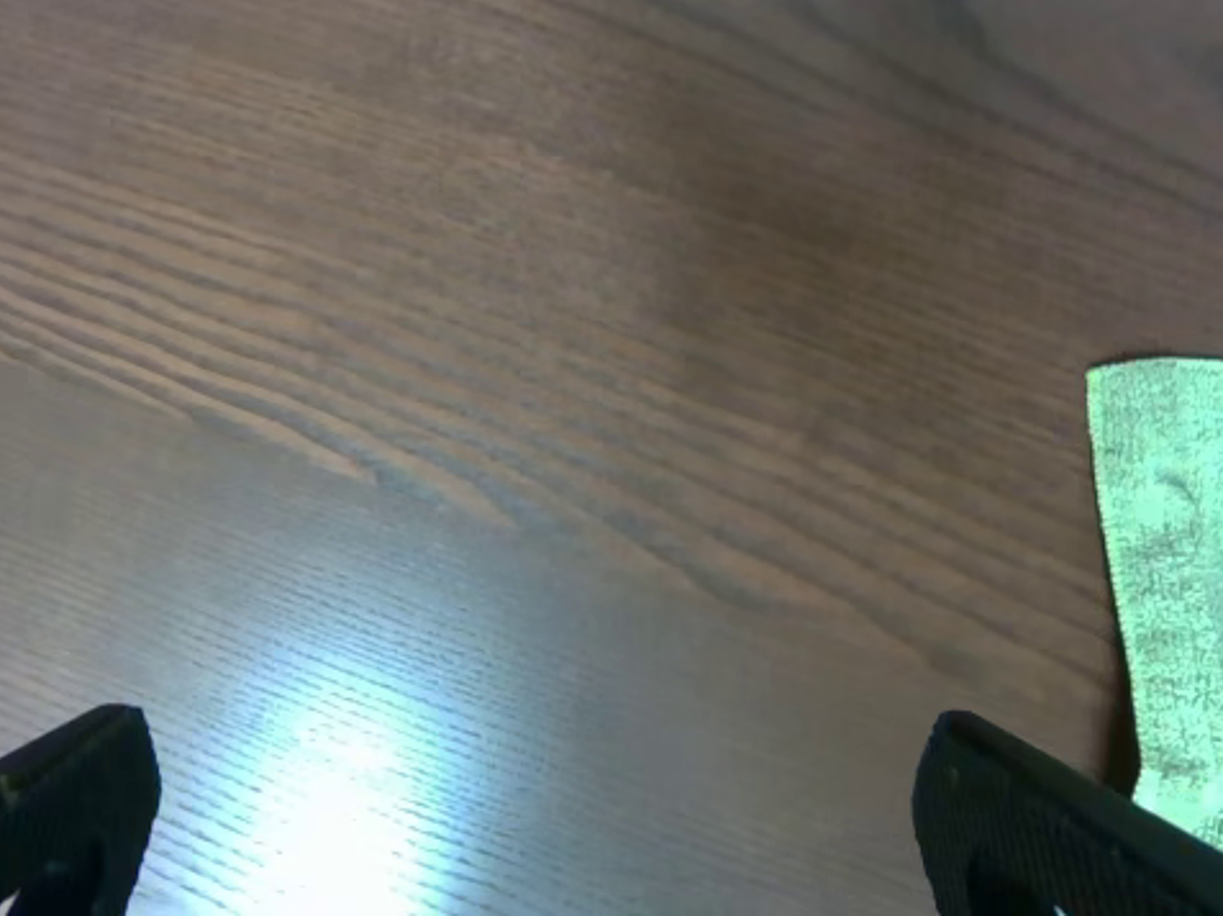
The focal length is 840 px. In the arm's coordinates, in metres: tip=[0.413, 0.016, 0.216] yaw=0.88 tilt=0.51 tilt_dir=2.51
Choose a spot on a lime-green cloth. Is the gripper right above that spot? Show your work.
Lime-green cloth: pixel (1214, 429)
Where the gripper would land: (540, 575)
Error right in the image ≈ 0.250 m
Error up in the image ≈ 0.057 m
Image right, in the arm's axes = (cos(yaw), sin(yaw)) = (cos(0.88), sin(0.88)) = (0.637, 0.771)
Image up, in the arm's axes = (-sin(yaw), cos(yaw)) = (-0.771, 0.637)
Move = error right × image right + error up × image up = 0.250 × (0.637, 0.771) + 0.057 × (-0.771, 0.637) = (0.115, 0.229) m
New position = tip + move = (0.413, 0.016) + (0.115, 0.229) = (0.528, 0.245) m
Length of the move = √(0.115² + 0.229²) = 0.256 m
Lined up (within 0.02 m)? 0.256 ≥ 0.02, so no
